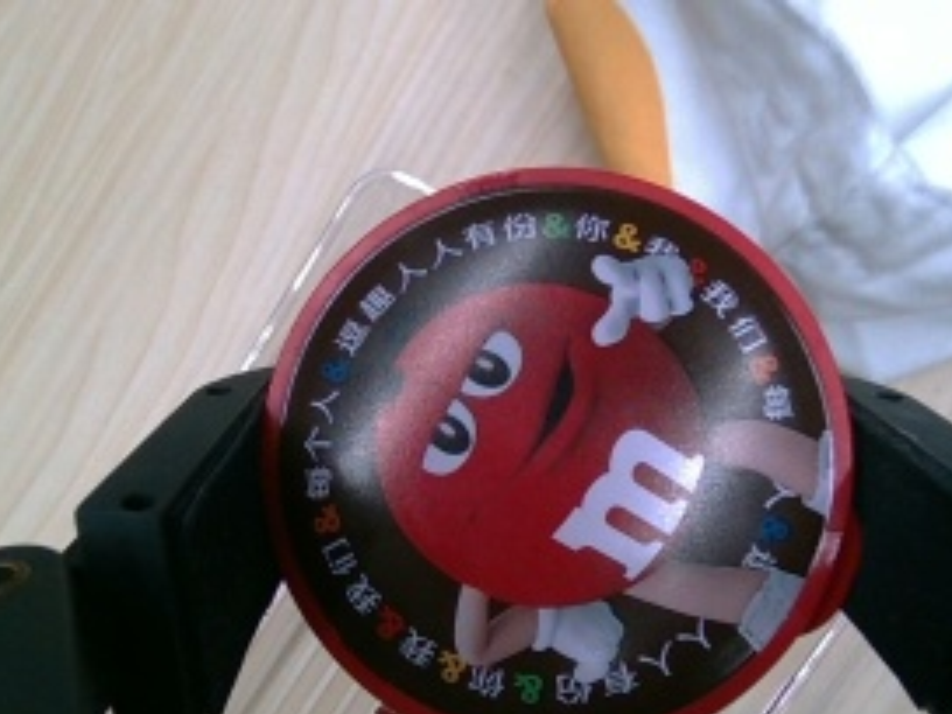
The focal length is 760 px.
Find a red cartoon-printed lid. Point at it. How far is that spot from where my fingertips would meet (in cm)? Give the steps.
Where the fingertips would meet: at (565, 433), depth ≈ 11.2 cm
Red cartoon-printed lid: at (561, 453), depth ≈ 8.0 cm
Ahead = object depth − fingertip depth = 8.0 − 11.2 = -3.2 cm
Right of the fingertips ≈ -0.3 cm
Down from the fingertips ≈ 0.2 cm
Distance = √(ahead² + right² + down²) = √((-3.2)² + (-0.3)² + 0.2²) = 3.2 cm
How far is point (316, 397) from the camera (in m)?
0.083
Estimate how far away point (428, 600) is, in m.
0.081
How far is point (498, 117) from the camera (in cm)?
26.7
